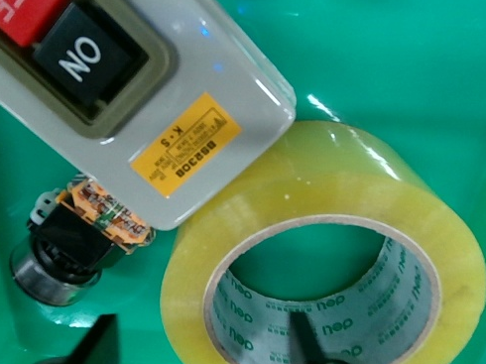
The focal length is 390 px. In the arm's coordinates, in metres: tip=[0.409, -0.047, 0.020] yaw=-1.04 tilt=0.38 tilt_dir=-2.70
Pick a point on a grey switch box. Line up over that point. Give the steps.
Grey switch box: pixel (97, 60)
Going straight down, the gripper lands at: (204, 328)
Gap right in the picture ≈ -0.017 m
Gap up in the picture ≈ 0.115 m
Picture right, in the arm's axes = (cos(yaw), sin(yaw)) = (cos(-1.04), sin(-1.04)) = (0.506, -0.862)
Picture up, in the arm's axes = (-sin(yaw), cos(yaw)) = (0.862, 0.506)
Move = gap right * picture right + gap up * picture up = -0.017 * (0.506, -0.862) + 0.115 * (0.862, 0.506) = (0.091, 0.073) m
Goal = tip + move = (0.409, -0.047) + (0.091, 0.073) = (0.500, 0.026) m
Distance to move = sqrt(0.091^2 + 0.073^2) = 0.117 m
Lined up before moving (within 0.02 m)? 0.117 >= 0.02, so no
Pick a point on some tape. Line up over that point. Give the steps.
Tape: pixel (324, 269)
Going straight down, the gripper lands at: (204, 328)
Gap right in the picture ≈ 0.056 m
Gap up in the picture ≈ 0.010 m
Picture right, in the arm's axes = (cos(yaw), sin(yaw)) = (cos(-1.04), sin(-1.04)) = (0.506, -0.862)
Picture up, in the arm's axes = (-sin(yaw), cos(yaw)) = (0.862, 0.506)
Move = gap right * picture right + gap up * picture up = 0.056 * (0.506, -0.862) + 0.010 * (0.862, 0.506) = (0.037, -0.043) m
Goal = tip + move = (0.409, -0.047) + (0.037, -0.043) = (0.446, -0.090) m
Distance to move = sqrt(0.037^2 + (-0.043)^2) = 0.057 m
Lined up before moving (within 0.02 m)? 0.057 >= 0.02, so no
